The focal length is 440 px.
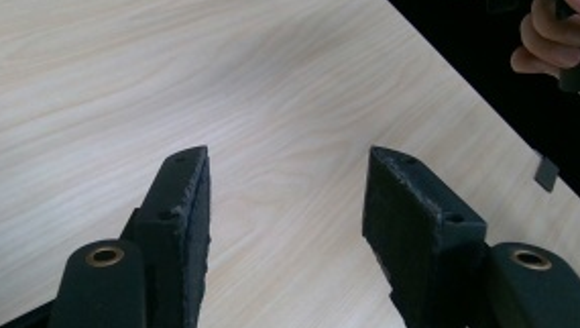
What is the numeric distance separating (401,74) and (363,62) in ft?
0.155

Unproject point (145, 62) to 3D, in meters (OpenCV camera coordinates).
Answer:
(-0.111, -0.078, 0.330)

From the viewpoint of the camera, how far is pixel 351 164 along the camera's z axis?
0.373 metres

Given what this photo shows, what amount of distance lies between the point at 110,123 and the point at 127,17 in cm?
10.5

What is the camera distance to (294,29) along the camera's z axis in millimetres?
427

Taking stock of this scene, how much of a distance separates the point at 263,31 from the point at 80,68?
17.2cm

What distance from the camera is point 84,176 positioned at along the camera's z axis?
0.873 ft

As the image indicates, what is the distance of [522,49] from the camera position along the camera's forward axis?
1.008 ft

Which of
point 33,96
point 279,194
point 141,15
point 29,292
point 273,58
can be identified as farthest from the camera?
point 273,58

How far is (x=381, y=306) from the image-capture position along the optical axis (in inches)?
12.57

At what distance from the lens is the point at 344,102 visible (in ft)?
1.335

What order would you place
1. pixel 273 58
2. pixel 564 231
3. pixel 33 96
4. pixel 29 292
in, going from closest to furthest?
pixel 29 292 → pixel 33 96 → pixel 273 58 → pixel 564 231

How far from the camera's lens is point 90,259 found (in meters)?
0.067

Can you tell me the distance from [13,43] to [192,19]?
14.4 centimetres

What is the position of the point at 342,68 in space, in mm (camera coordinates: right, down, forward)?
(50, -93, 431)

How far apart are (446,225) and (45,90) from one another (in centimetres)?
29.1

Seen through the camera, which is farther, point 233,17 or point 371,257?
point 233,17

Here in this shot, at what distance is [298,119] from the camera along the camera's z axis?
37.2 cm

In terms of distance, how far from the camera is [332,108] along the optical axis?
39.6 cm

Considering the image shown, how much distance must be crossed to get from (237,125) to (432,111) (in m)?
0.221

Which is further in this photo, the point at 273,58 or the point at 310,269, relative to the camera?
the point at 273,58

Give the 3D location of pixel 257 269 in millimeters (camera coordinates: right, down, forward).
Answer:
(-22, 69, 290)

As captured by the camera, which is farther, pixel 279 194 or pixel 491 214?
pixel 491 214
